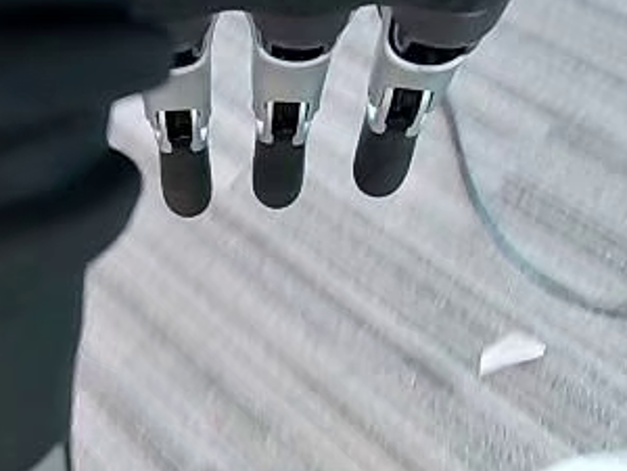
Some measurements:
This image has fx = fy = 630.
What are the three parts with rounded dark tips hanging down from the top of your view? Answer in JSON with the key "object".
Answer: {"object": "robot hand fingers"}
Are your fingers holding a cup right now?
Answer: No, they aren't holding one.
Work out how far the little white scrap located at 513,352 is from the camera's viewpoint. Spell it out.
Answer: Twenty-one inches.
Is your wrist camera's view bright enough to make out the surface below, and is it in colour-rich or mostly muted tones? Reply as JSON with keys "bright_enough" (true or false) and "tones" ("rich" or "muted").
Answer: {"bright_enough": true, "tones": "muted"}
